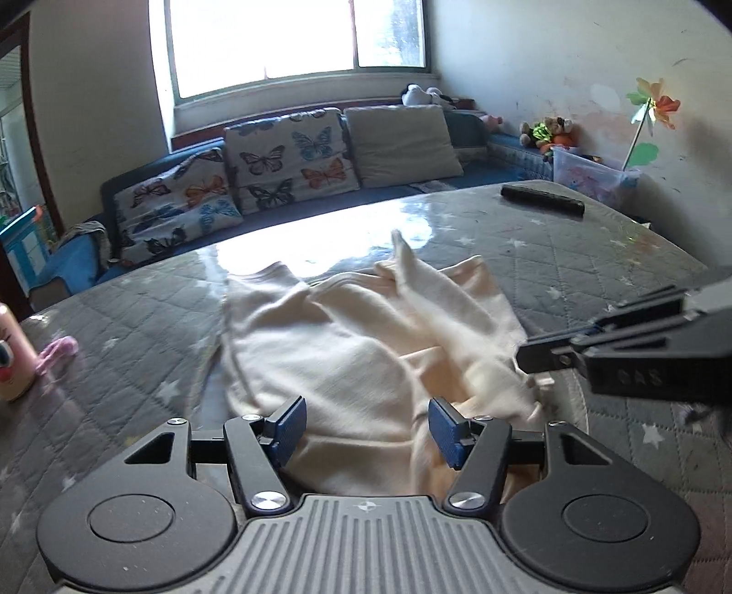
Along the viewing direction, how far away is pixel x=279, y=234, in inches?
It's 18.5 inches away.
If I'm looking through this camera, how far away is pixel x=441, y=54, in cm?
The depth is 212.9 centimeters.
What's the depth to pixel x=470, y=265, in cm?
The depth is 33.8 centimeters.
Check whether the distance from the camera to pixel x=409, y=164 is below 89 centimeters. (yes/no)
no
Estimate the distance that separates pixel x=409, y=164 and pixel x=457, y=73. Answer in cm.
Roughly 125.6 centimeters in a straight line.
